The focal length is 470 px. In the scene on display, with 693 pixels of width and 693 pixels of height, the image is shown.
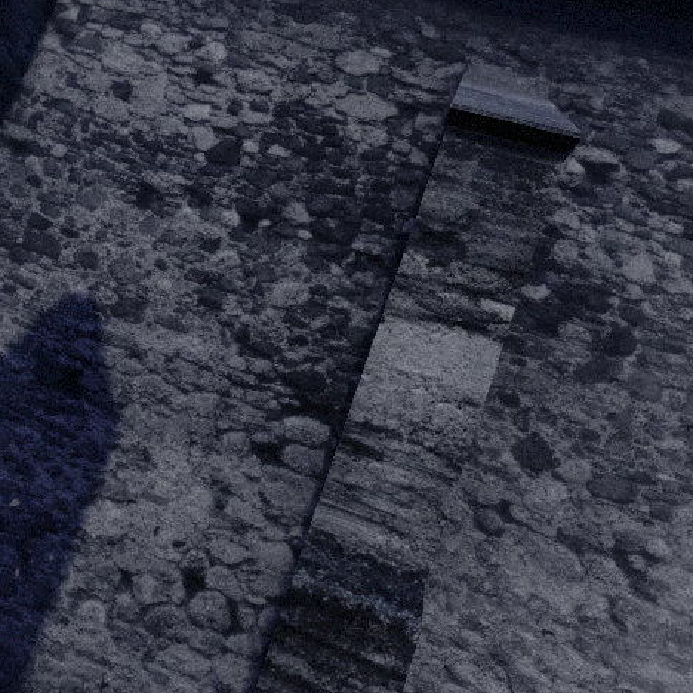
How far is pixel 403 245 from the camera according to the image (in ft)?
12.2

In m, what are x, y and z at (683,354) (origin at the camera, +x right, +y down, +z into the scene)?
(2.35, 0.07, 3.55)

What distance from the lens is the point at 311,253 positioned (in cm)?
372

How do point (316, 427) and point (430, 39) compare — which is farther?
point (430, 39)

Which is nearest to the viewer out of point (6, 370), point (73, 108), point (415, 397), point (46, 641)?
point (415, 397)

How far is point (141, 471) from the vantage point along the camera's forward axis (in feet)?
11.1

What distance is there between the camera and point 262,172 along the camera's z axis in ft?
12.7

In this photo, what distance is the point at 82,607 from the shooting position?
3.18 metres

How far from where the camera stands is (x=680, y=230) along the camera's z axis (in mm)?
3743

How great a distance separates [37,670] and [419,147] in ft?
15.9

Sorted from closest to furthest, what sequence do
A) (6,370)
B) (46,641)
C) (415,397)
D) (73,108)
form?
(415,397) → (46,641) → (6,370) → (73,108)

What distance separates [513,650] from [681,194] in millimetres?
3478

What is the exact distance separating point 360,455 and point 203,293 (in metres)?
2.01

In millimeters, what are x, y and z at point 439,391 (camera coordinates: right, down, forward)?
(455, 232, 2417)

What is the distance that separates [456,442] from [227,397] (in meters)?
1.83

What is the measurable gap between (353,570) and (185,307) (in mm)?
2369

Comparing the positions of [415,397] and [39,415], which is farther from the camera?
[39,415]

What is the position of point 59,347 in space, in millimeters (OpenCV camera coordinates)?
(-2273, 7, 3572)

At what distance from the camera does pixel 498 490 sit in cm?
336

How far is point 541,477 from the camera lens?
3380mm

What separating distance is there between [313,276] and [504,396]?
1.66 m

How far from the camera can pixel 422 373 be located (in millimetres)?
2434

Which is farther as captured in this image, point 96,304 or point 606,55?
point 606,55
